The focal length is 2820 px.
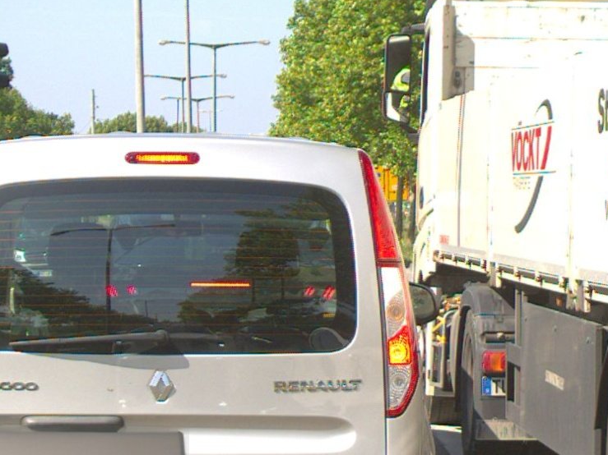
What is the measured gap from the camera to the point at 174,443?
28.7 feet

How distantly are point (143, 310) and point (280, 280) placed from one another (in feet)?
2.07

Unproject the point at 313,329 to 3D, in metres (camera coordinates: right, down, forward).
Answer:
(0.03, 0.32, 8.84)

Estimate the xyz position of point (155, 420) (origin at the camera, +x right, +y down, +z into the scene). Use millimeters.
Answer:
(-479, 621, 9077)

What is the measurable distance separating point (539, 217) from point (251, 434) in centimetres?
638

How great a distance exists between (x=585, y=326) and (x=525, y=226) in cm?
223

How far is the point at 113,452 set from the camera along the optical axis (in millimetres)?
8767

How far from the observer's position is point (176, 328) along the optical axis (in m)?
8.81

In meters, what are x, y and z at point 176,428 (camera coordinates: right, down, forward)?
(-0.40, 0.62, 8.74)

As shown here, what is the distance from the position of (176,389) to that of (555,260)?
5505mm

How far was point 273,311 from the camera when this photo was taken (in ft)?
28.7

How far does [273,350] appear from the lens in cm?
881

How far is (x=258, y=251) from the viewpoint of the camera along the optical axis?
1054cm

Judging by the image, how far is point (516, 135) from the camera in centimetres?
1593

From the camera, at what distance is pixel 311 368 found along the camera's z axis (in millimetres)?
8734

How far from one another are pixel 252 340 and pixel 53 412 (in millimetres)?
663

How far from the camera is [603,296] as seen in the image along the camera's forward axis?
1254 cm
